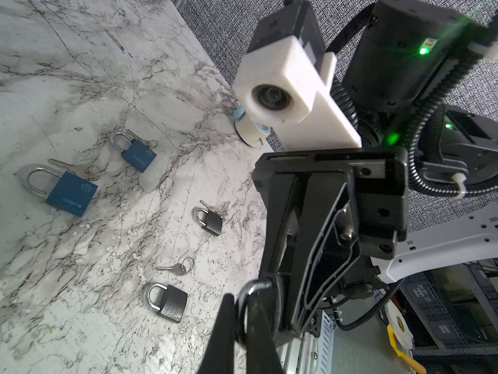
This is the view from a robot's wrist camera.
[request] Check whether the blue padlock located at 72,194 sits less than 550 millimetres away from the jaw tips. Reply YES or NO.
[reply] YES.
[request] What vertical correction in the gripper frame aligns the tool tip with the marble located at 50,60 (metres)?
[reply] Up 0.086 metres.
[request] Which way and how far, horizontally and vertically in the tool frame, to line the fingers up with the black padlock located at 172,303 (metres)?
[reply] Left 0.075 metres and down 0.151 metres.
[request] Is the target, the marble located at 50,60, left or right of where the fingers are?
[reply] Left.
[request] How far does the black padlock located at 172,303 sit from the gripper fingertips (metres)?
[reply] Around 0.202 metres.
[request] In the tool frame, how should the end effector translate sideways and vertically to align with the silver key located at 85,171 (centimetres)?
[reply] Left 17.9 centimetres and down 2.4 centimetres.
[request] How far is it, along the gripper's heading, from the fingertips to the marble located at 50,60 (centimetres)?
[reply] Around 27.2 centimetres.
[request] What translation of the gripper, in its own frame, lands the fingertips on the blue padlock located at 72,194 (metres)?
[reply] Left 0.173 metres, down 0.031 metres and forward 0.144 metres.
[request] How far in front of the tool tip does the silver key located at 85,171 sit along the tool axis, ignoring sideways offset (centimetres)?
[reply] Around 18.2 centimetres.
